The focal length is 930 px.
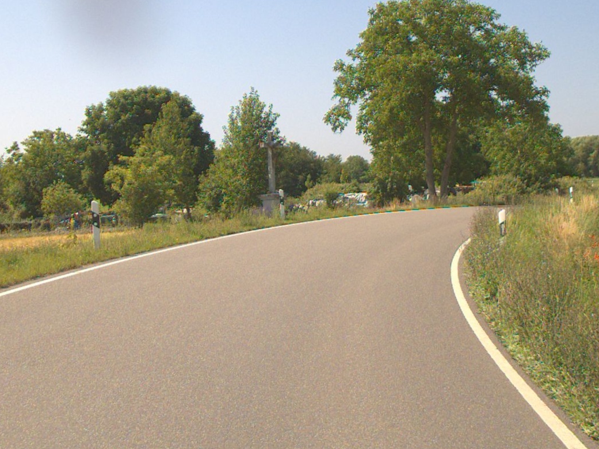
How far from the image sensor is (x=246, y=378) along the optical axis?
7144 mm

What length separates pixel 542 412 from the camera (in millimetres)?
6472

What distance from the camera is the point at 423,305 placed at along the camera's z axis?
11601 mm

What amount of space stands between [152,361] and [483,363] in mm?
2823

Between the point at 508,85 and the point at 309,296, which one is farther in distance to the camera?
the point at 508,85

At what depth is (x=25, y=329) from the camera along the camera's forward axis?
30.4ft

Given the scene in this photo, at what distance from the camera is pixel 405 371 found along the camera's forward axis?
24.8 ft

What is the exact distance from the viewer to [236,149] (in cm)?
4046

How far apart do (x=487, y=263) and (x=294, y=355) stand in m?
6.34

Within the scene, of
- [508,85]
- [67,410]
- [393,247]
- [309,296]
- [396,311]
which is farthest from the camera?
[508,85]

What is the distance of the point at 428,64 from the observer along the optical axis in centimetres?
4905

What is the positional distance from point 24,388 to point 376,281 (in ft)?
26.4

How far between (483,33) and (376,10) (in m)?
7.69

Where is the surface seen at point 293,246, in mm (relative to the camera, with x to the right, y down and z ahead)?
(-140, 467, 20360)

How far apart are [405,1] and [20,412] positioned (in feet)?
168

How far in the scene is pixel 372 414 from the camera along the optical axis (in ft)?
20.6

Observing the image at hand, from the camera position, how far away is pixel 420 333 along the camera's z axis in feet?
31.3

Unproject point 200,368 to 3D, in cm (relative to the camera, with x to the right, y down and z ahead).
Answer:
(-80, 110, 752)

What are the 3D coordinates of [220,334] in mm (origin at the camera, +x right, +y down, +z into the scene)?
(-779, 1037, 9227)

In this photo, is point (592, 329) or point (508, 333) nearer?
point (592, 329)

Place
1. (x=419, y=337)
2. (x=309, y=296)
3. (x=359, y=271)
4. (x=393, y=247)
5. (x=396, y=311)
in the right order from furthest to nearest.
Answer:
(x=393, y=247) > (x=359, y=271) > (x=309, y=296) > (x=396, y=311) > (x=419, y=337)

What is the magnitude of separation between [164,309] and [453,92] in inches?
1771
